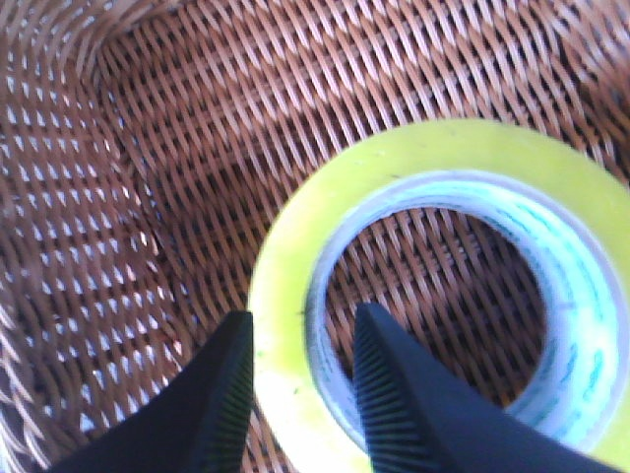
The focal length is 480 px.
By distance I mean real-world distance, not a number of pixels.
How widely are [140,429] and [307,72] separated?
16.5 centimetres

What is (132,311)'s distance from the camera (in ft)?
0.60

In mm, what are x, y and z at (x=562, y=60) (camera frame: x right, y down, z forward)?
(94, -59, 186)

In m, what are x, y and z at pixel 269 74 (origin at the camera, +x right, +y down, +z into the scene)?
(-0.020, -0.059, 0.206)

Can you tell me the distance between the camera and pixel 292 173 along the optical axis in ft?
0.66

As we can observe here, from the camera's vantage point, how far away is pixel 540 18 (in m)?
0.19

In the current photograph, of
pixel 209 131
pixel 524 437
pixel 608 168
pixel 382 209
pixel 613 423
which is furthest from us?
pixel 209 131

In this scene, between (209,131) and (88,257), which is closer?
(88,257)

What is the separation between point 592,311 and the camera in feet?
0.46

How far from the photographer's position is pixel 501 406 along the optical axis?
7.10 inches

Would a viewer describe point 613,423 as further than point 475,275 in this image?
No

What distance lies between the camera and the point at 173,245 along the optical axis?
20.5 centimetres

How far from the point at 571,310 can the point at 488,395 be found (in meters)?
0.05

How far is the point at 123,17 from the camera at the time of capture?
214 mm

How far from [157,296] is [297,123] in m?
0.09

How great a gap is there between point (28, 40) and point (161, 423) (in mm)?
188

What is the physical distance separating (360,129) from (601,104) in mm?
87

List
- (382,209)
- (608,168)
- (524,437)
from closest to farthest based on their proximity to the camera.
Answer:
(524,437) < (382,209) < (608,168)

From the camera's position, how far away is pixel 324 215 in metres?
0.14

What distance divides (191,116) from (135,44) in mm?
43

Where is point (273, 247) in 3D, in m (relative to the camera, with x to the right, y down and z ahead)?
(-0.013, 0.010, 0.146)

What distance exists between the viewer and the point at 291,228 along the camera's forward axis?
0.14 m

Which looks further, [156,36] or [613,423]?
[156,36]
